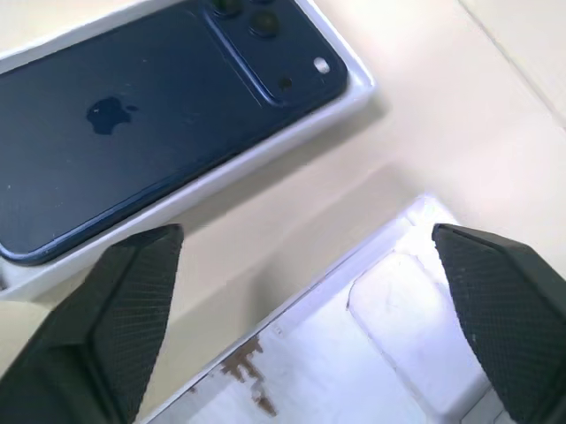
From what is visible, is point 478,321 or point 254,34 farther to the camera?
point 254,34

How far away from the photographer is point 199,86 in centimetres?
14.8

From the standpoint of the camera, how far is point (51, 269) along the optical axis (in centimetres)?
12.3

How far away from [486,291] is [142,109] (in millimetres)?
135

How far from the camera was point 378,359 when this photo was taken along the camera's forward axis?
0.133 metres

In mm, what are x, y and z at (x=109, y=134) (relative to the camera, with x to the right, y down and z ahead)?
(-67, -30, 136)

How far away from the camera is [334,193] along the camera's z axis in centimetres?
16.6

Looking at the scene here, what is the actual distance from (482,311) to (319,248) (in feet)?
0.270

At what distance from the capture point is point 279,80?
155 mm

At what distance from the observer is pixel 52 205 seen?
0.125m

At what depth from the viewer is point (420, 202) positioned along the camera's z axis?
0.164 meters

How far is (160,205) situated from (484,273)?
10.9 cm

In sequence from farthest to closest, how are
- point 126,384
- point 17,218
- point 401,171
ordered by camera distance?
point 401,171 → point 17,218 → point 126,384

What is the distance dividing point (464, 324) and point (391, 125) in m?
0.122

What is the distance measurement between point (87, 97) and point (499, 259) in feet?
0.501

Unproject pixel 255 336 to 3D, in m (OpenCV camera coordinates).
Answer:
(-0.009, 0.048, 0.135)

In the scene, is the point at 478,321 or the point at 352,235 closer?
the point at 478,321

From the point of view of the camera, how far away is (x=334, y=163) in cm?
17.2

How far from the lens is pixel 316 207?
163 millimetres

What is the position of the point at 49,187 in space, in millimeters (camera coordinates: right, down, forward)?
(-84, -9, 127)

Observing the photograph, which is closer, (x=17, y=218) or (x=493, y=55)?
(x=17, y=218)

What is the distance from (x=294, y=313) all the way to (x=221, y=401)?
4.2cm

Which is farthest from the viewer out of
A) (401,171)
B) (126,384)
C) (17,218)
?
(401,171)
